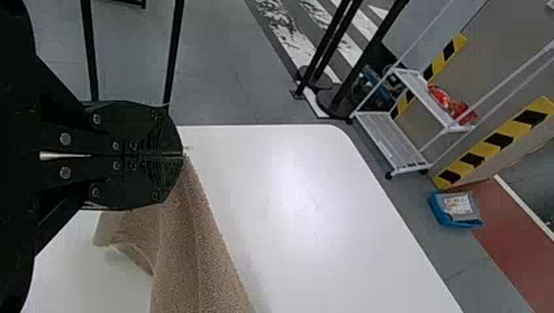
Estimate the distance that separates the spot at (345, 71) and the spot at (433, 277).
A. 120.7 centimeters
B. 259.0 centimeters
B. 259.0 centimeters
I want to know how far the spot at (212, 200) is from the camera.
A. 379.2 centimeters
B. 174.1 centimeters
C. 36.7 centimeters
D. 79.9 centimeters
C. 36.7 centimeters
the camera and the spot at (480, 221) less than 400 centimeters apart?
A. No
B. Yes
B. Yes
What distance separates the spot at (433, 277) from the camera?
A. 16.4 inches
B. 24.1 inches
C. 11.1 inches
A. 16.4 inches
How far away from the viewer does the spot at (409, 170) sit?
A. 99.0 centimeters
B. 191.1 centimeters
B. 191.1 centimeters
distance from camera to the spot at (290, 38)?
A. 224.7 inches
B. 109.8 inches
B. 109.8 inches
